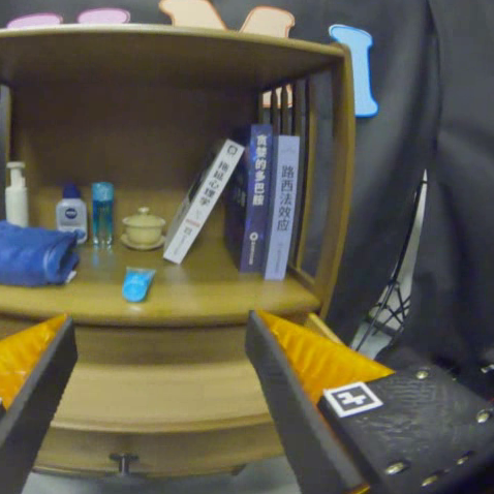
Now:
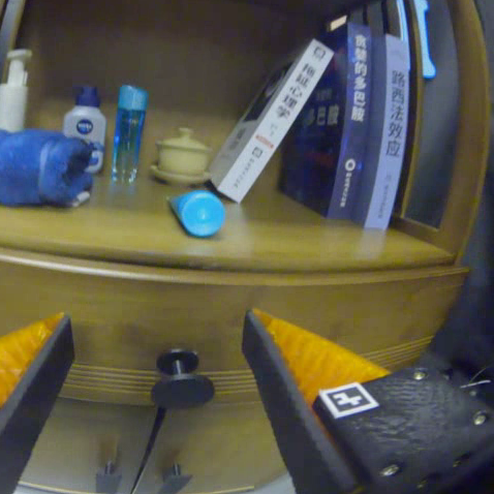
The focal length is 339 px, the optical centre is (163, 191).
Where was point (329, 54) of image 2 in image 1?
[240, 150]
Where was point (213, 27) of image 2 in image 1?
[162, 114]
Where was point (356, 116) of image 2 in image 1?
[256, 201]
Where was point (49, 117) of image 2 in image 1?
[45, 200]
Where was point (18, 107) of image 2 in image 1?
[22, 205]
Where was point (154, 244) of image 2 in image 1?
[107, 308]
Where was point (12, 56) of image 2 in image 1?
[11, 166]
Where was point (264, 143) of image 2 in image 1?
[192, 224]
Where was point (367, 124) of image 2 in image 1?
[266, 206]
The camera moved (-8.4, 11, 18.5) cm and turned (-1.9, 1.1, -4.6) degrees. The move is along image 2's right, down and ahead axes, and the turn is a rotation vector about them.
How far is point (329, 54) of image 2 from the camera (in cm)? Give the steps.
Match in image 1: (240, 150)
Lens distortion: too large to triangulate
Estimated depth ≈ 35.5 cm
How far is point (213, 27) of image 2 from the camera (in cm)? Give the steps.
Match in image 1: (162, 114)
Lens distortion: too large to triangulate
Estimated depth ≈ 50.6 cm
